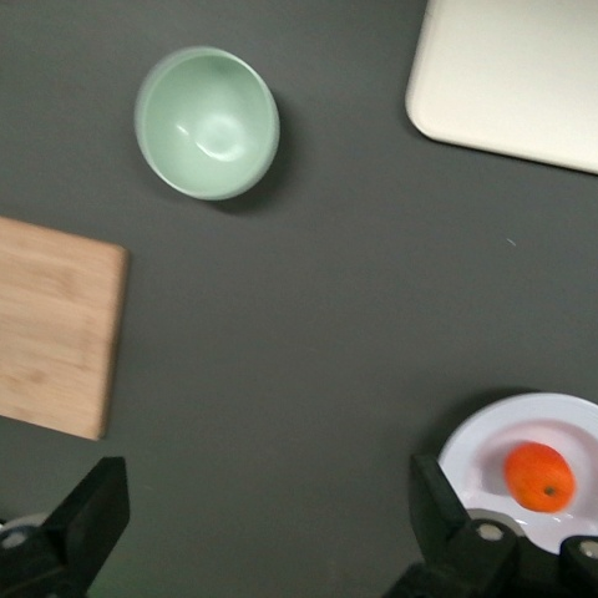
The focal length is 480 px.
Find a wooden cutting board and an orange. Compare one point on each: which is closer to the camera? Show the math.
Wooden cutting board: at (10, 304), depth: about 56.1 cm
Orange: at (538, 476), depth: about 48.9 cm
Comparison: 48.9 < 56.1
Closer to the camera: orange
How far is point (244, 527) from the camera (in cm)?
59.6
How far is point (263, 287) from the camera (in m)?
0.537
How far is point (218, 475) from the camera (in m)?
0.587
